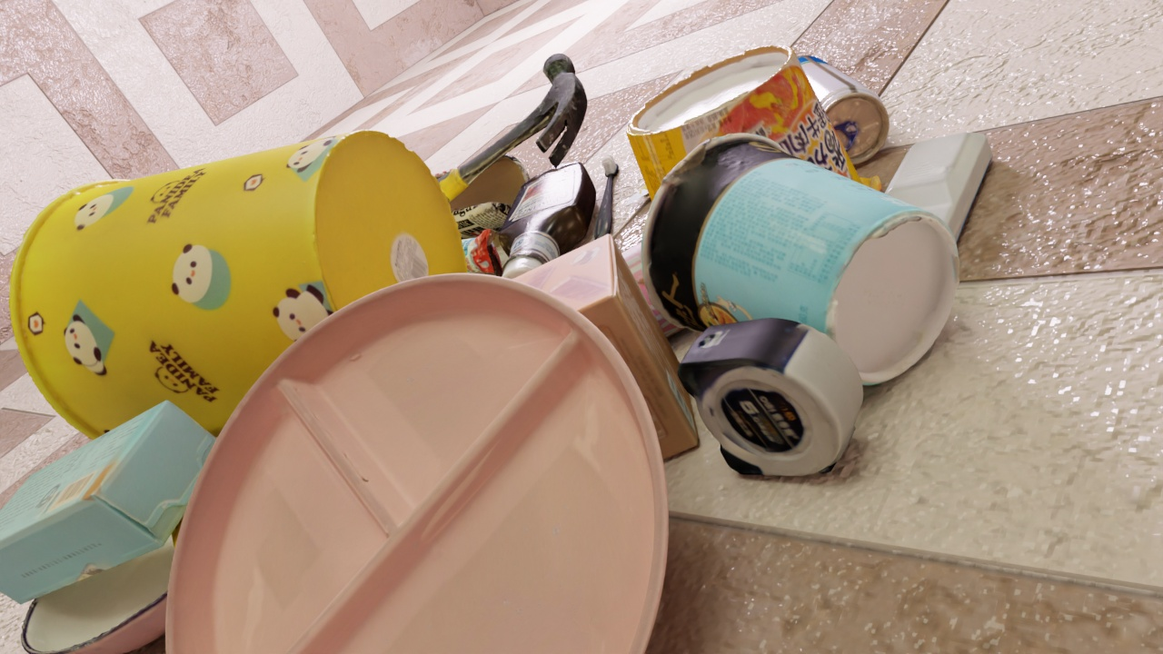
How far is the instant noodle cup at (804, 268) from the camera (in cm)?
39.9
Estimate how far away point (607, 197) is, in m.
0.740
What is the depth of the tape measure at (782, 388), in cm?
34.8
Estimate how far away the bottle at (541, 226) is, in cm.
70.5
